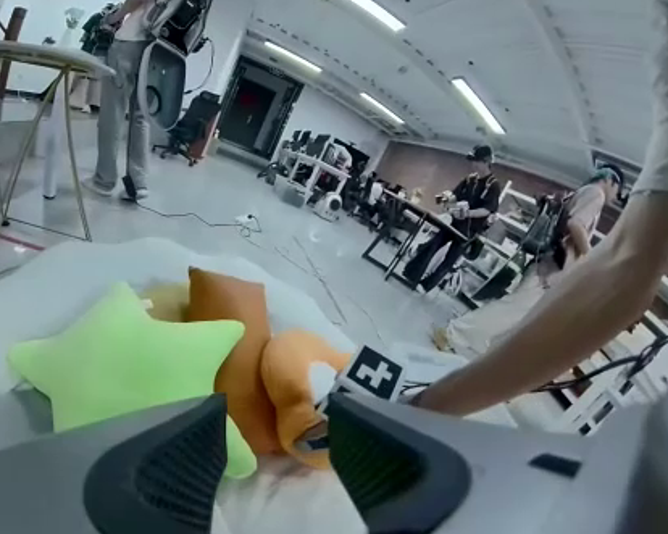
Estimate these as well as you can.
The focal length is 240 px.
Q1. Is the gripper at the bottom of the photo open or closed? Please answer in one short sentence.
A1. The gripper is open.

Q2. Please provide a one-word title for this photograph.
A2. Pillows

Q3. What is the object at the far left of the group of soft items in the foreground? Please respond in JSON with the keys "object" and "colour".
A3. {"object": "star-shaped pillow", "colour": "light green"}

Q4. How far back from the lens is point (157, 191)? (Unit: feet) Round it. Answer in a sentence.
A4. It's roughly 5 ft from the lens.

